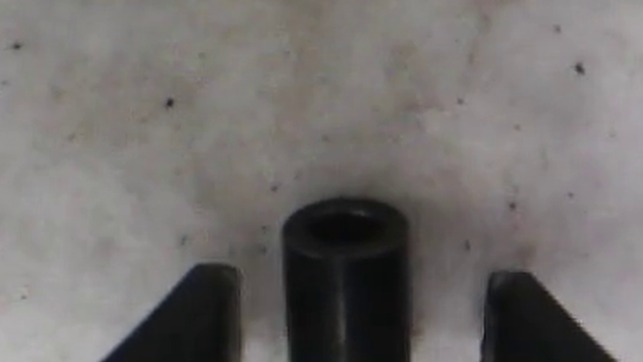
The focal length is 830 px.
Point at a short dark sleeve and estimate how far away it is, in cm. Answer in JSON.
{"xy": [349, 335], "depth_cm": 11.2}
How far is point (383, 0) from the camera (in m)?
0.115
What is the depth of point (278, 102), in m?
0.119
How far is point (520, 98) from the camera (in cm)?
12.0
